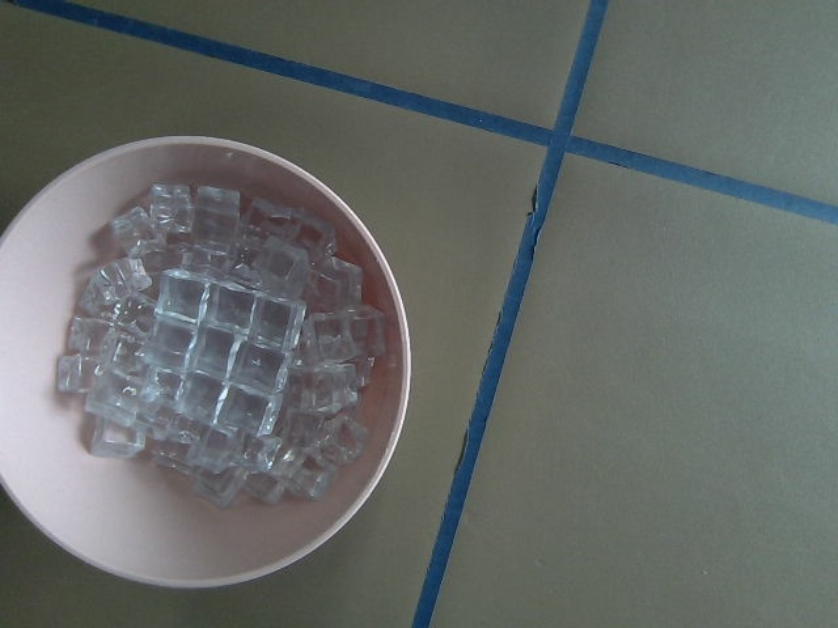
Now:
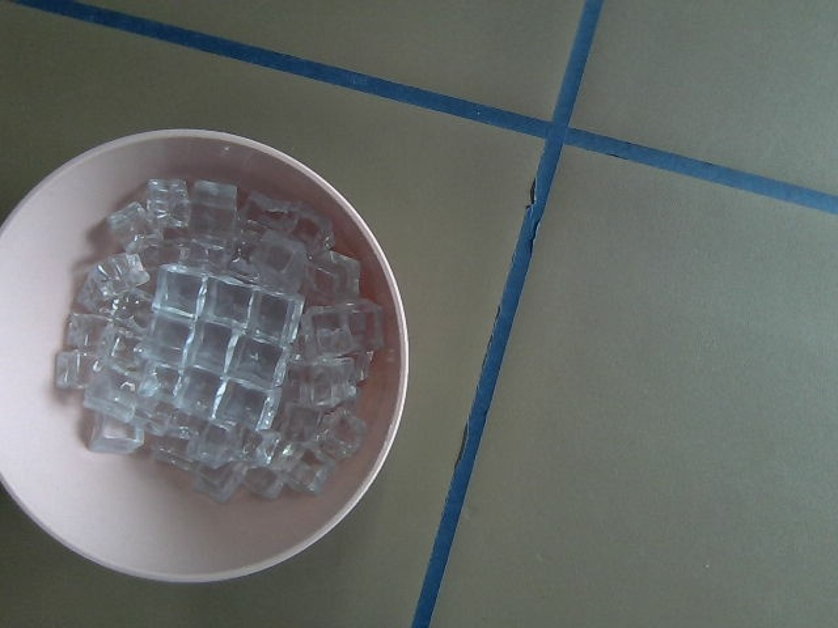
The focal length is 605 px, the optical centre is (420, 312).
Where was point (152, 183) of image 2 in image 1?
[155, 189]
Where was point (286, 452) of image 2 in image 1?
[286, 457]
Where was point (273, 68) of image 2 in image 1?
[276, 74]
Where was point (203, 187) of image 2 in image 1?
[206, 193]
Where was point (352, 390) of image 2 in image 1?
[354, 396]
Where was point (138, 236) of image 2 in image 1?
[140, 241]
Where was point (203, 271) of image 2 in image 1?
[206, 276]
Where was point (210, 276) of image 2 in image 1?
[212, 282]
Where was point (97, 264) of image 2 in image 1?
[99, 269]
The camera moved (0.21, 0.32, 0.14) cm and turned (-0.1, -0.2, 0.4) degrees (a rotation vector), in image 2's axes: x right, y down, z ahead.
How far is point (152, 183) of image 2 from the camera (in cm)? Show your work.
Match in image 1: (155, 189)
Lens distortion: small
Without the rotation = (155, 189) rotated by (0.1, 0.2, -0.4) degrees = (157, 190)
Shift in y = 190 - 183 = 7 px, too small to triangulate
Estimated depth: about 30.3 cm
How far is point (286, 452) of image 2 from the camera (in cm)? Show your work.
Match in image 1: (286, 457)
Lens distortion: small
Without the rotation = (286, 457) rotated by (0.1, 0.2, -0.4) degrees = (289, 457)
Shift in y = 457 - 452 = 5 px, too small to triangulate
Estimated depth: about 31.6 cm
